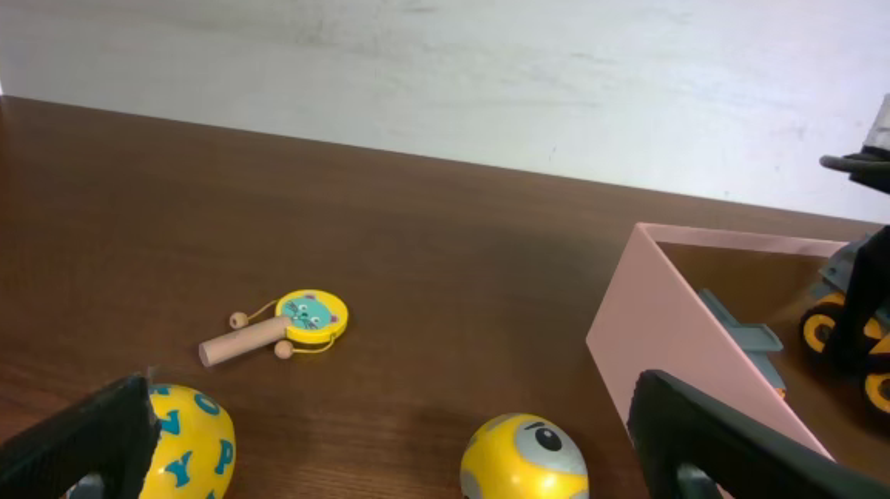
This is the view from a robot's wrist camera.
The wooden handle doesn't move. Which way, right or left, does the yellow one-eyed egg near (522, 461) need to travel in the image to reach it? Left.
Say whether the yellow one-eyed egg appears up or down from the wooden handle in the image. Down.
